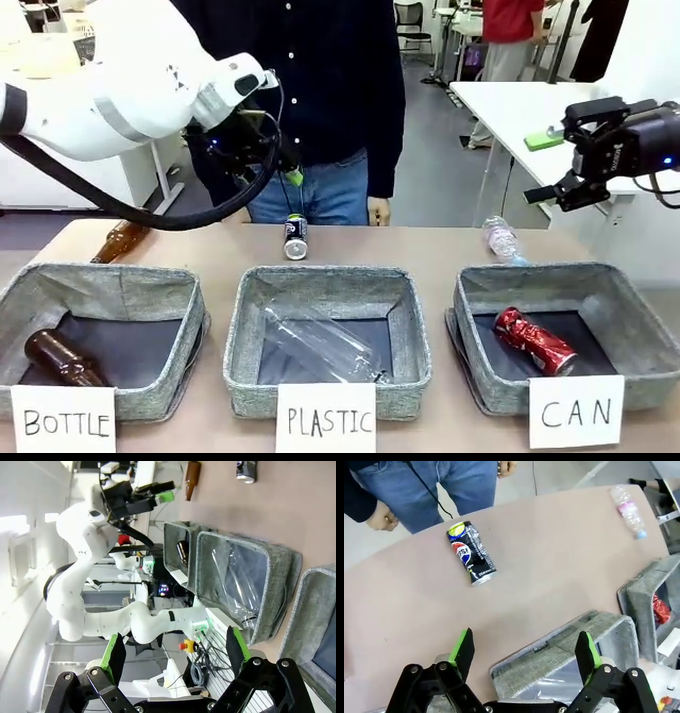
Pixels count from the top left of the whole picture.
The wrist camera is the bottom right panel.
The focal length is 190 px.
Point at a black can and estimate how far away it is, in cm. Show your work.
Location: (471, 553)
Edges: (459, 558), (483, 546)
Span in the image = √((483 − 459)² + (558 − 546)²) = 27 px
True span ≈ 4.6 cm
Depth = focal length × true span ÷ span in the image = 190 × 4.6 ÷ 27 = 32.4 cm
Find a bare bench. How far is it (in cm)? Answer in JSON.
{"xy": [554, 566], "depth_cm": 40.0}
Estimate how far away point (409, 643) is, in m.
0.319
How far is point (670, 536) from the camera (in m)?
1.715
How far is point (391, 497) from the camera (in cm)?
34.0
